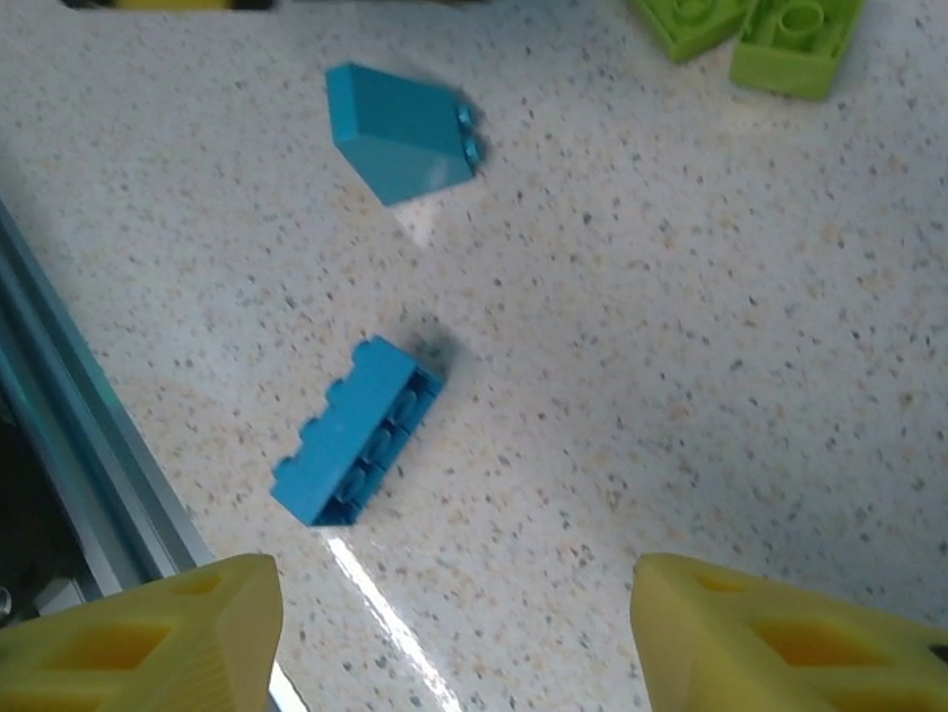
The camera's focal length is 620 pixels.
Q1. Would a rightward sideways sweep of the gripper, in the camera's view, be the direction that could clip the lime green lego at column 799, row 25?
A1. Yes.

Q2. If the gripper moved left, as seen from its wrist camera, would that carry it toward the lime green lego at column 799, row 25?
A2. No.

